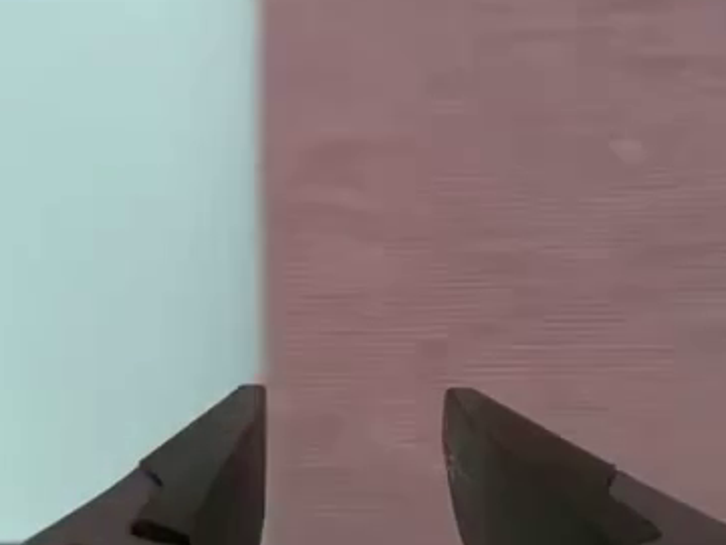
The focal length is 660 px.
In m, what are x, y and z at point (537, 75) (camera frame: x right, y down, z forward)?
(0.051, -0.058, 0.202)

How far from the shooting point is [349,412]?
193mm

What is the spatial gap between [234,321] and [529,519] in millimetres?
129

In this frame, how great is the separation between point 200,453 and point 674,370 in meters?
0.16

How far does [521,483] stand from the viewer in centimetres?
7.6

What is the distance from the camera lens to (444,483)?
0.19 meters

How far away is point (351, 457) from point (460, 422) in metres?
0.10

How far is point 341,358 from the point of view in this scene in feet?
0.64

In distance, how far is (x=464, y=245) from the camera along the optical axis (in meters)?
0.20

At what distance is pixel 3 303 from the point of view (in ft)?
0.61

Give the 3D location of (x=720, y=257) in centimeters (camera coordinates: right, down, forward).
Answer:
(9.9, -0.4, 19.3)

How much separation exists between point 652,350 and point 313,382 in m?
0.10

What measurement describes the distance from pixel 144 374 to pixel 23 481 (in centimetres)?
4.9

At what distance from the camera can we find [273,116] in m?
0.20

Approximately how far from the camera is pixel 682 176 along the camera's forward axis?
197mm

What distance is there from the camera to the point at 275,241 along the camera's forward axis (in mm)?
193

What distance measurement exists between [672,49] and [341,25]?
0.315ft

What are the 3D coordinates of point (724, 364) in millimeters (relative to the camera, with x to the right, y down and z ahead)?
(99, 26, 190)
